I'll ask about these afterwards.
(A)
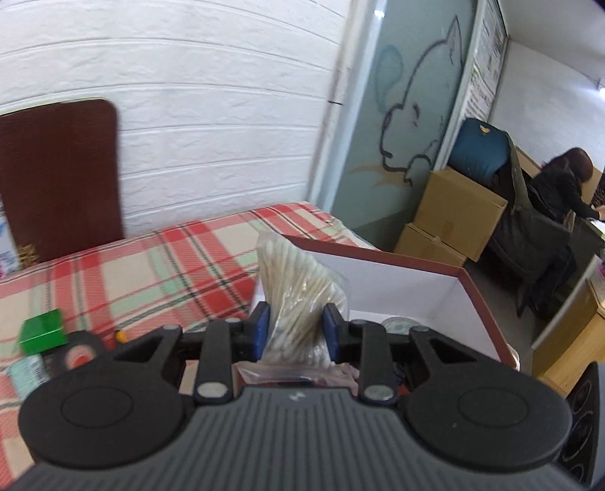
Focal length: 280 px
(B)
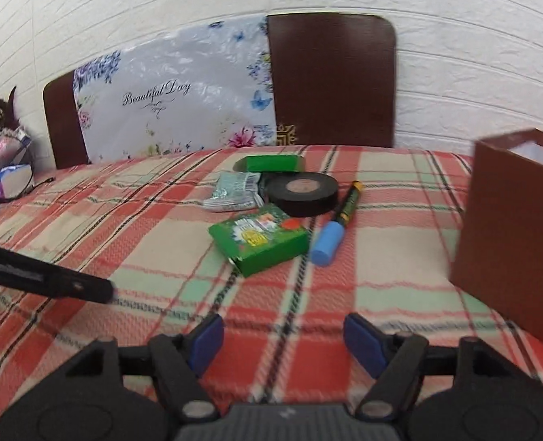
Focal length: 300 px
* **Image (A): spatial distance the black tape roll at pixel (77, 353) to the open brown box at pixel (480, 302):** 48.5 centimetres.
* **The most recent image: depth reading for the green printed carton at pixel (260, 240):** 22.9 centimetres.
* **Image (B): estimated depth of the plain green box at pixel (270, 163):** 34.2 centimetres.
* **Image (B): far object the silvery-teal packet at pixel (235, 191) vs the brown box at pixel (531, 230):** The silvery-teal packet.
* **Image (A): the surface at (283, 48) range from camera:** 46.9 centimetres.
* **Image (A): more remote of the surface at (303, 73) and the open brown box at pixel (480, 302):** The surface at (303, 73).
